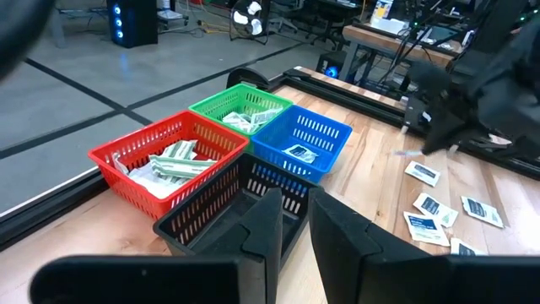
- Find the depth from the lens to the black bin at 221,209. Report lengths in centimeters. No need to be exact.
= 32
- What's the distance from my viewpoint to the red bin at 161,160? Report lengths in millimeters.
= 341
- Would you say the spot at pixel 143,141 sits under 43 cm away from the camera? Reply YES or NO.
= YES
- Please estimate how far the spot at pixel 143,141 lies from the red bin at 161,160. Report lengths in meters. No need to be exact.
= 0.03
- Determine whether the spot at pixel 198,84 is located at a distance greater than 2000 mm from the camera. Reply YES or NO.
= YES
